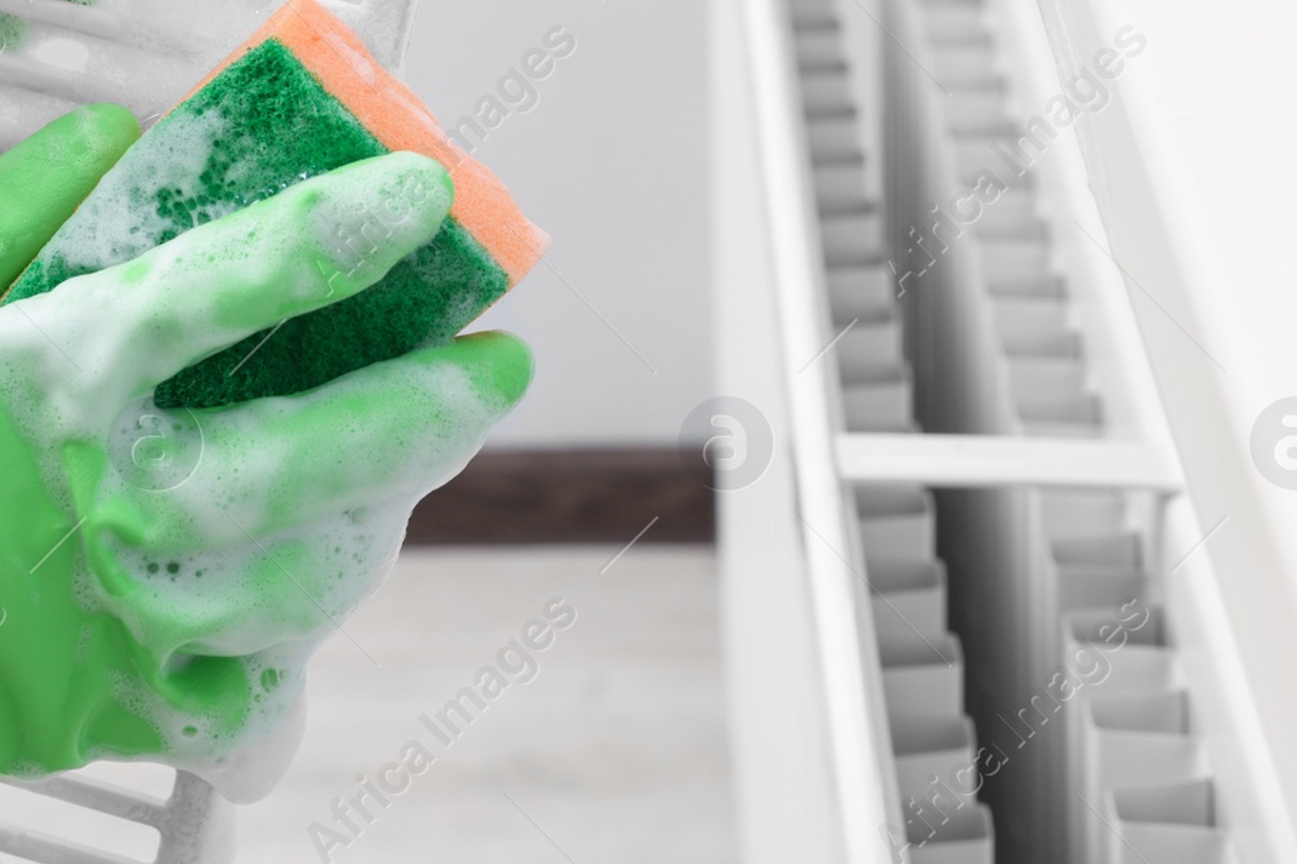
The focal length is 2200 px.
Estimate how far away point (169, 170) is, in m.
0.421
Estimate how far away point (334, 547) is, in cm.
42.9
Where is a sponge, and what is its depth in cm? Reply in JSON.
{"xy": [266, 154], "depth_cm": 41.7}
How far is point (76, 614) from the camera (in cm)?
42.5
